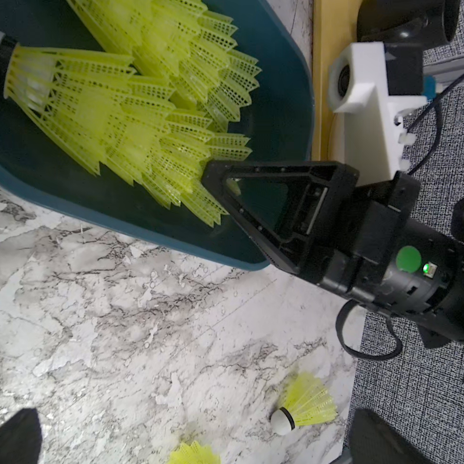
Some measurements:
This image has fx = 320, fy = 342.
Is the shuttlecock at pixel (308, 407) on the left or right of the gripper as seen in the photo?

right

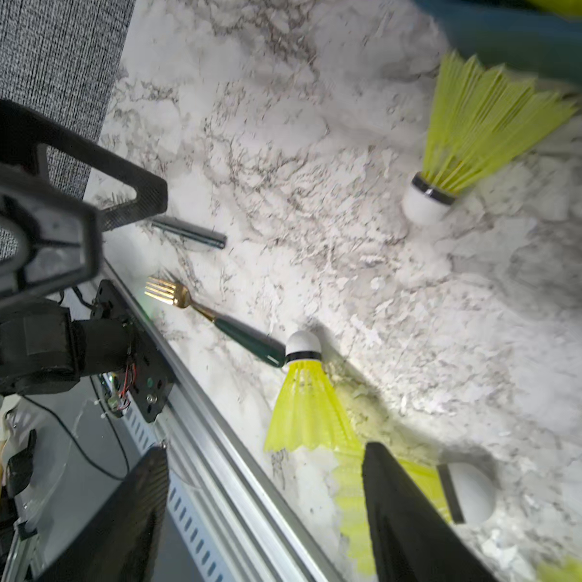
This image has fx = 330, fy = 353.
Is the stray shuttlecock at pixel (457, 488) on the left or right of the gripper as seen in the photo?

right

